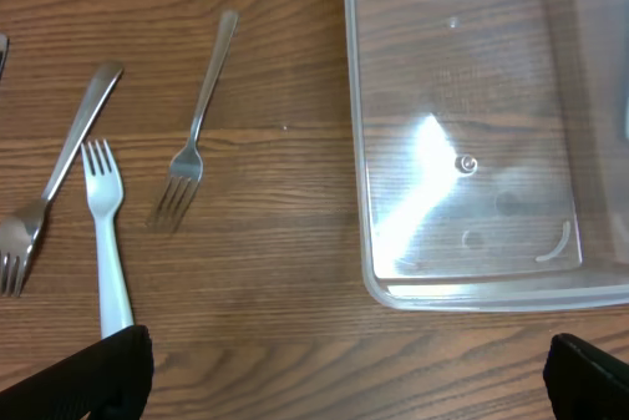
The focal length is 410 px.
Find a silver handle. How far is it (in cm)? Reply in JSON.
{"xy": [110, 70], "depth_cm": 31.0}
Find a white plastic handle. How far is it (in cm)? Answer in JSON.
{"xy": [113, 295], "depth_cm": 27.8}
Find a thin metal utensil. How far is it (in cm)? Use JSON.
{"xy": [184, 175], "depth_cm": 29.9}
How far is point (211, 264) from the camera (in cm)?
28.8
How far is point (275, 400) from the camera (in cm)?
27.4
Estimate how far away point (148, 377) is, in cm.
9.6
